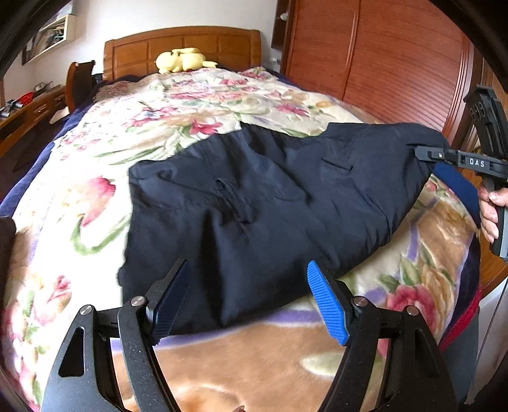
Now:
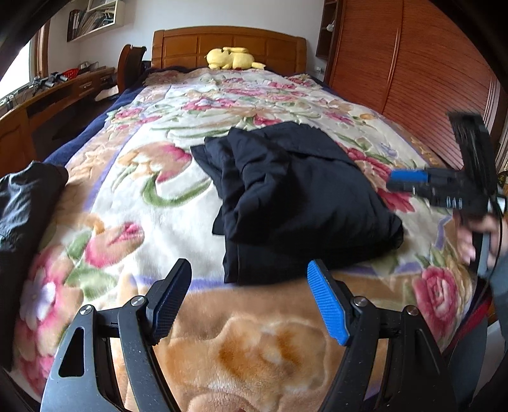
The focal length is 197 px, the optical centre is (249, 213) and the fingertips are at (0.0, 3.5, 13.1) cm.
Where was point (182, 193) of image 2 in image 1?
[102, 238]
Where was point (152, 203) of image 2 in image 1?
[78, 252]
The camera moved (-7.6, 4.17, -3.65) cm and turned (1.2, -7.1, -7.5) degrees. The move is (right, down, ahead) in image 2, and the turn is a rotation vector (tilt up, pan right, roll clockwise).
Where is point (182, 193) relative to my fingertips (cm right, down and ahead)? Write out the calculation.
Same point in image 1: (102, 238)
Lens distortion: too large to triangulate
Depth by eye ≈ 26.1 cm
Right of the camera ≈ -9.2 cm
Down from the camera ≈ -2.8 cm
Offset = (right, down, depth) - fingertips = (-9.2, -2.8, 26.1) - (0.0, 3.5, 13.1) = (-9.2, -6.3, 13.0) cm
Between the fingers? no
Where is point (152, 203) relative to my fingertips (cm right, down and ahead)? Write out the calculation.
Same point in image 1: (78, 252)
Lens distortion: too large to triangulate
Depth by eye ≈ 24.3 cm
Right of the camera ≈ -13.1 cm
Down from the camera ≈ -1.4 cm
Offset = (right, down, depth) - fingertips = (-13.1, -1.4, 24.3) - (0.0, 3.5, 13.1) = (-13.1, -4.9, 11.2) cm
Between the fingers? no
